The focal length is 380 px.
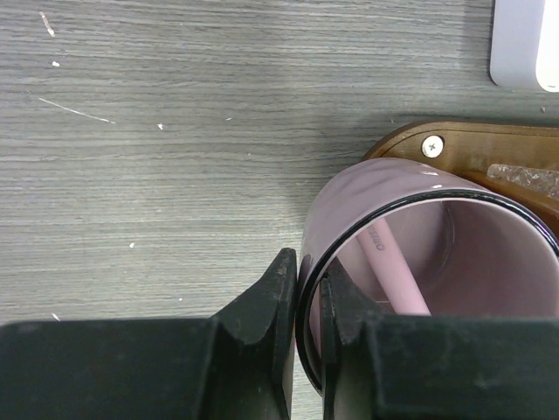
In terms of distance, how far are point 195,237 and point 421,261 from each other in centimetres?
13.1

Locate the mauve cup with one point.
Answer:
(362, 188)

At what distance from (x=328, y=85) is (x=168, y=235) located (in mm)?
127

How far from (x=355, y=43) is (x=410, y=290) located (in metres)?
0.132

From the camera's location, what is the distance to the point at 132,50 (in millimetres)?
195

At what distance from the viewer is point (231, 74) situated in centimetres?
20.1

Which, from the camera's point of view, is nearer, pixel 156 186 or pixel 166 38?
pixel 166 38

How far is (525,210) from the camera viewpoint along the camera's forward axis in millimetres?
110

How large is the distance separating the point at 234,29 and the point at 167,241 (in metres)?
0.125

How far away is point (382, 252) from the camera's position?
0.511 feet

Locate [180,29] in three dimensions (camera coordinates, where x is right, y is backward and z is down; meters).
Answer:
(-0.049, -0.193, -0.090)

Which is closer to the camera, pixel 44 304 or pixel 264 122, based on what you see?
pixel 264 122

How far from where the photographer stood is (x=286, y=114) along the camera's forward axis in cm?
20.9

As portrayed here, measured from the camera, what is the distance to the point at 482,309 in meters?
0.149

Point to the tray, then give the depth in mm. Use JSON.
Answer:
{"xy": [554, 144], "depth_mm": 199}

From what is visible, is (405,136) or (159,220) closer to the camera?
(405,136)

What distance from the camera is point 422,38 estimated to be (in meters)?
0.199

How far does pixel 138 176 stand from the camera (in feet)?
0.711

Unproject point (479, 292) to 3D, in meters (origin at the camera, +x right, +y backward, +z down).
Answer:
(0.086, -0.153, 0.035)
